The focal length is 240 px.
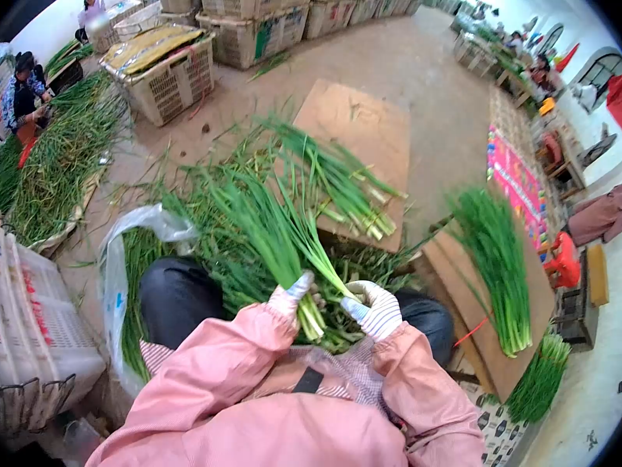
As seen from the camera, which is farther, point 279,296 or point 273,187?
point 273,187

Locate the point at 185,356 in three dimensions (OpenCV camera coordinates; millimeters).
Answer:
(-174, 172, 268)

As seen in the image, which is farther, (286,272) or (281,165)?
(281,165)

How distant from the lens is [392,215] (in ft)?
1.81

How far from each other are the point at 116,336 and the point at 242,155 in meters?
0.84

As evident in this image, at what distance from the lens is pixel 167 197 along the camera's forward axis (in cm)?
83.1

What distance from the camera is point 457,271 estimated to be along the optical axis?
0.49 metres

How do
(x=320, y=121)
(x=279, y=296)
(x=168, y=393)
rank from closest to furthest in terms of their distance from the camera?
(x=168, y=393) < (x=279, y=296) < (x=320, y=121)

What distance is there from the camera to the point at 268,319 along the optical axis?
1.139 ft

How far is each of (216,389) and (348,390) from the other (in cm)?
20.6

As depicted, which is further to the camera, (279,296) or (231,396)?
(279,296)

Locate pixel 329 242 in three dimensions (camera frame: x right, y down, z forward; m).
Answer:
(0.046, 0.023, 0.601)

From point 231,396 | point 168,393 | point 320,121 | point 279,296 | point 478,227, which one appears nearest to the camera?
point 168,393

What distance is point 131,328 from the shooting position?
565mm

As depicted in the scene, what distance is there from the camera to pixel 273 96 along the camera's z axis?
3.595 ft

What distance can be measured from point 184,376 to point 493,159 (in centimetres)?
194.1

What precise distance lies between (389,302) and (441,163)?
3.659 ft

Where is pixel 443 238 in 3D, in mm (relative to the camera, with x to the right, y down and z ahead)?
(323, 11, 518)

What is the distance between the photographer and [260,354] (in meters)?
0.32

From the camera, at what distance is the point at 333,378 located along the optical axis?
358 mm

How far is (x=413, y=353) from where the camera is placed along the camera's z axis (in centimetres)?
29.8

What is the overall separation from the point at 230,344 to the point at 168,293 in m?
0.14

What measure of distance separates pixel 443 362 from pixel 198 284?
914 millimetres
